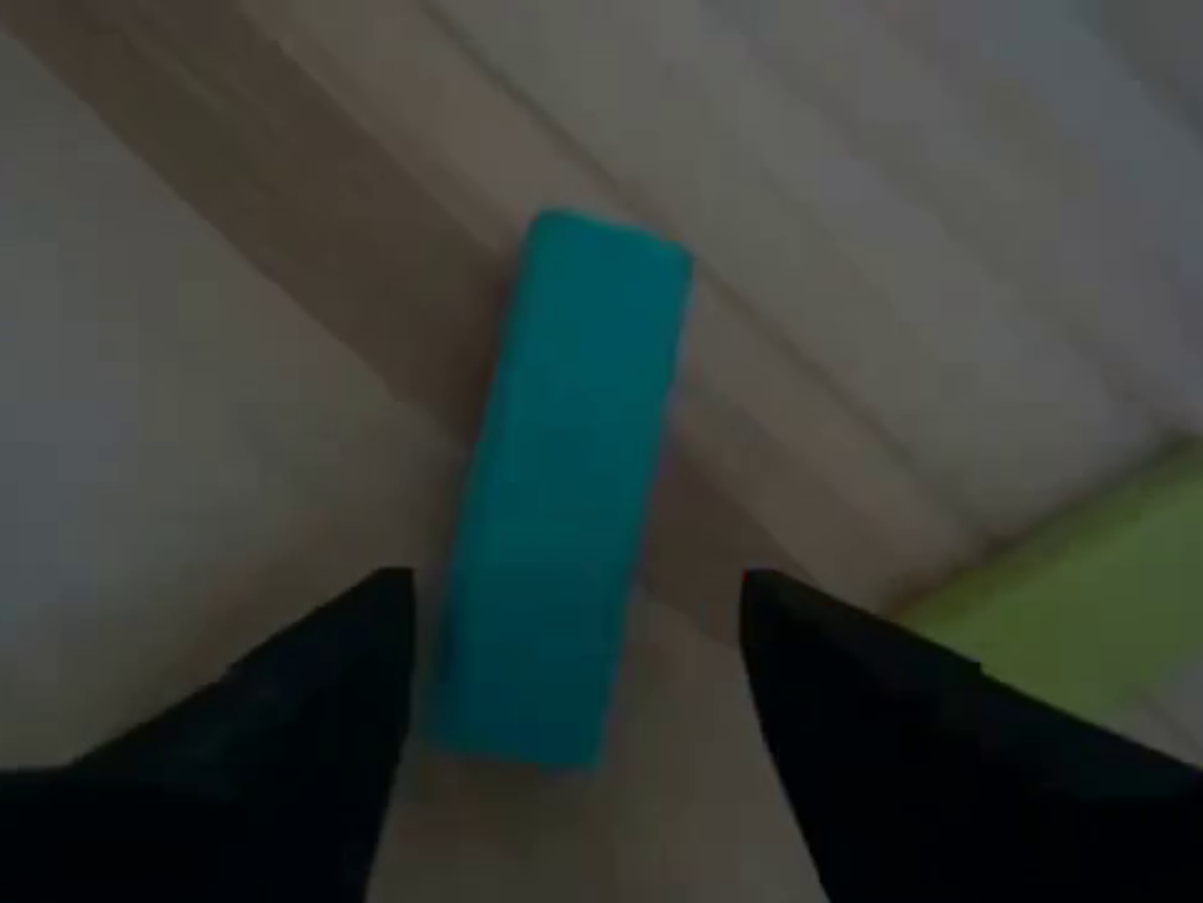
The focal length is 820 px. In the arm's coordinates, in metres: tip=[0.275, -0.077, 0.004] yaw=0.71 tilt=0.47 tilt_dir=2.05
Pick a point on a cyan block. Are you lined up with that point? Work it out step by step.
Cyan block: at (560, 482)
Where the gripper would land: (584, 595)
Error right in the picture ~ -0.003 m
Error up in the picture ~ 0.015 m
Picture right, in the arm's axes = (cos(yaw), sin(yaw)) = (cos(0.71), sin(0.71)) = (0.758, 0.652)
Picture up, in the arm's axes = (-sin(yaw), cos(yaw)) = (-0.652, 0.758)
Move = error right * picture right + error up * picture up = -0.003 * (0.758, 0.652) + 0.015 * (-0.652, 0.758) = (-0.012, 0.009) m
Goal = tip + move = (0.275, -0.077) + (-0.012, 0.009) = (0.263, -0.068) m
Length of the move = sqrt((-0.012)**2 + 0.009**2) = 0.015 m
Lined up (within 0.02 m)? 0.015 < 0.02, so yes
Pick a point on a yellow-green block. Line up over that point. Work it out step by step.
Yellow-green block: at (1126, 543)
Where the gripper would land: (584, 595)
Error right in the picture ~ 0.087 m
Error up in the picture ~ 0.007 m
Picture right, in the arm's axes = (cos(yaw), sin(yaw)) = (cos(0.71), sin(0.71)) = (0.758, 0.652)
Picture up, in the arm's axes = (-sin(yaw), cos(yaw)) = (-0.652, 0.758)
Move = error right * picture right + error up * picture up = 0.087 * (0.758, 0.652) + 0.007 * (-0.652, 0.758) = (0.061, 0.062) m
Goal = tip + move = (0.275, -0.077) + (0.061, 0.062) = (0.336, -0.015) m
Length of the move = sqrt(0.061**2 + 0.062**2) = 0.087 m
Lined up already (within 0.02 m)? 0.087 >= 0.02, so no
